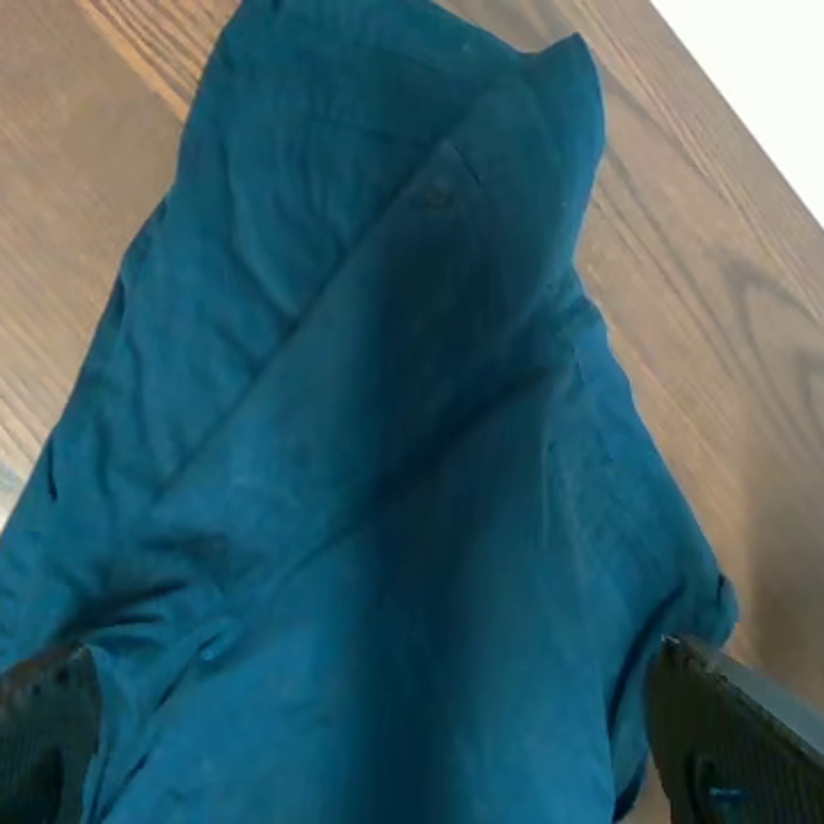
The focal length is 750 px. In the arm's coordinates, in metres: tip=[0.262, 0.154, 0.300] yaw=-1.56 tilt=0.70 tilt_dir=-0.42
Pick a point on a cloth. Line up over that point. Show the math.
Cloth: pixel (355, 539)
Where the gripper would land: (172, 572)
Gap right in the picture ≈ 0.086 m
Gap up in the picture ≈ 0.017 m
Picture right, in the arm's axes = (cos(yaw), sin(yaw)) = (cos(-1.56), sin(-1.56)) = (0.011, -1.000)
Picture up, in the arm's axes = (-sin(yaw), cos(yaw)) = (1.000, 0.011)
Move = gap right × picture right + gap up × picture up = 0.086 × (0.011, -1.000) + 0.017 × (1.000, 0.011) = (0.018, -0.086) m
New position = tip + move = (0.262, 0.154) + (0.018, -0.086) = (0.280, 0.068) m
Distance to move = √(0.018² + (-0.086)²) = 0.088 m
Already lined up (within 0.02 m)? 0.088 ≥ 0.02, so no
